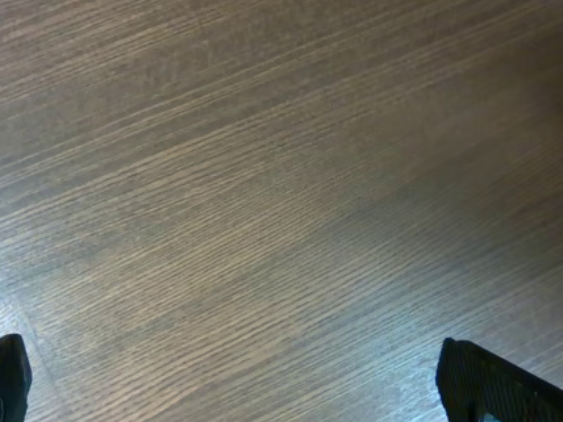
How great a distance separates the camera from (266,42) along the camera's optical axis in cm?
27.3

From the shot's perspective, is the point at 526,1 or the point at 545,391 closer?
the point at 545,391

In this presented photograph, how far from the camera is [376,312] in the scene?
11.06 inches

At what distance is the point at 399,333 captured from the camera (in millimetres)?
284

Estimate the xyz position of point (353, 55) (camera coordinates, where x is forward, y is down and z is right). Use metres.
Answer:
(0.285, -0.103, 0.047)

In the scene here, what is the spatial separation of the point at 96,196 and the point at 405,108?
8.16 inches

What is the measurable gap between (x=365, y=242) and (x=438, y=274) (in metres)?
0.055

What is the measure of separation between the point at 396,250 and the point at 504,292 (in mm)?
82

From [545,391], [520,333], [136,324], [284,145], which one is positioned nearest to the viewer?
[545,391]

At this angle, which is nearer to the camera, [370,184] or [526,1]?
[370,184]

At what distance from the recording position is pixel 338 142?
28.1 cm

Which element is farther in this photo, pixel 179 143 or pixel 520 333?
pixel 520 333

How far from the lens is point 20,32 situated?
0.239m

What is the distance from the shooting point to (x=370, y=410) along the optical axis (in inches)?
10.92

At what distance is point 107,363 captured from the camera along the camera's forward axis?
24.4 cm

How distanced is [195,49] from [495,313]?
0.263 meters

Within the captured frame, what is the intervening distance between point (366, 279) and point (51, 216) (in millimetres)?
197

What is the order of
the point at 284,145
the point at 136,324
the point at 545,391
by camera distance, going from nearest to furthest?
the point at 545,391, the point at 136,324, the point at 284,145

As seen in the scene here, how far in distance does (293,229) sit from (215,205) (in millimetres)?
52

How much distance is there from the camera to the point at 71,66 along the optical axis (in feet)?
0.805

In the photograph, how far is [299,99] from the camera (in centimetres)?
27.6

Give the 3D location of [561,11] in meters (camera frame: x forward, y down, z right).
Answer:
(0.322, -0.146, 0.202)

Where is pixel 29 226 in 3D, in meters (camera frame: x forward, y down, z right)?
(0.237, 0.009, -0.147)
